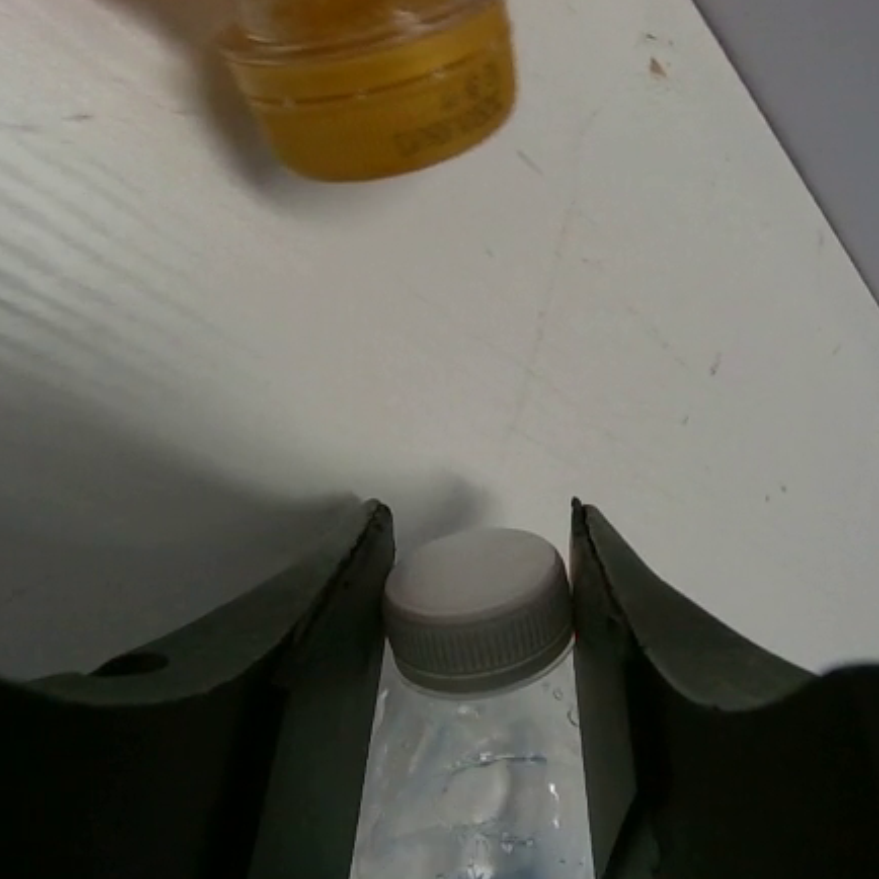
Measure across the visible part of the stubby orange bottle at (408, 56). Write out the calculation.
True span: about 3.8 cm
Opposite edges: (225, 56), (511, 56)
Span in pixels = 511 - 225 = 286 px
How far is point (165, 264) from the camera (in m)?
0.118
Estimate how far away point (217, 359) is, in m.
0.126
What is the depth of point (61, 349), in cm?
11.1
